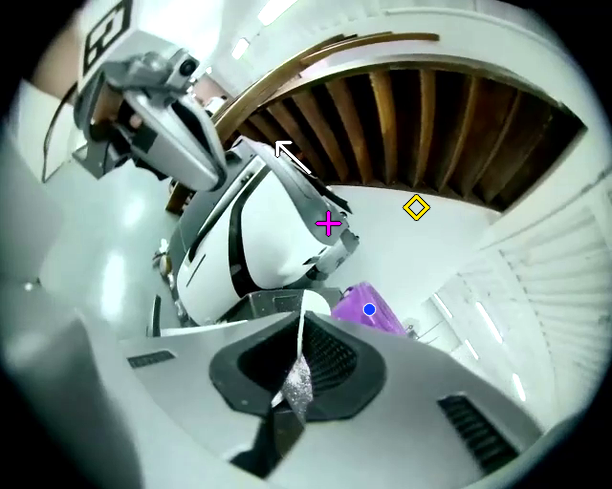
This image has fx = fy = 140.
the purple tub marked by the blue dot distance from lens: 20.3 cm
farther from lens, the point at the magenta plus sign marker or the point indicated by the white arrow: The point indicated by the white arrow
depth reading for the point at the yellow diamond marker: 131.2 cm
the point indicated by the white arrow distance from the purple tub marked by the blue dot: 171.8 cm
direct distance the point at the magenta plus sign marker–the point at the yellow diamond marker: 140.7 cm
